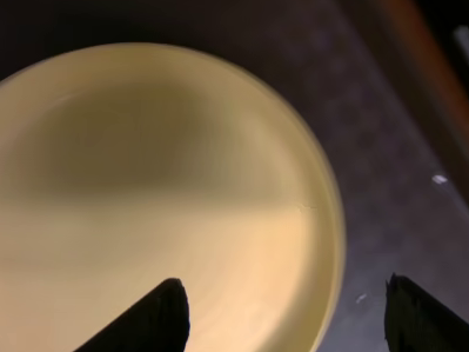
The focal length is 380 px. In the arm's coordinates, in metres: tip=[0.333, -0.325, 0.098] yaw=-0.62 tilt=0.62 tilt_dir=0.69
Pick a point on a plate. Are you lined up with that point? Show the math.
Plate: at (127, 173)
Spot straight below the gripper: (244, 254)
Gap right in the picture ≈ -0.058 m
Gap up in the picture ≈ 0.041 m
Picture right, in the arm's axes = (cos(yaw), sin(yaw)) = (cos(-0.62), sin(-0.62)) = (0.814, -0.581)
Picture up, in the arm's axes = (-sin(yaw), cos(yaw)) = (0.581, 0.814)
Move = gap right × picture right + gap up × picture up = -0.058 × (0.814, -0.581) + 0.041 × (0.581, 0.814) = (-0.023, 0.067) m
Goal = tip + move = (0.333, -0.325) + (-0.023, 0.067) = (0.310, -0.258) m
Length of the move = √((-0.023)² + 0.067²) = 0.071 m
Lined up (within 0.02 m)? 0.071 ≥ 0.02, so no
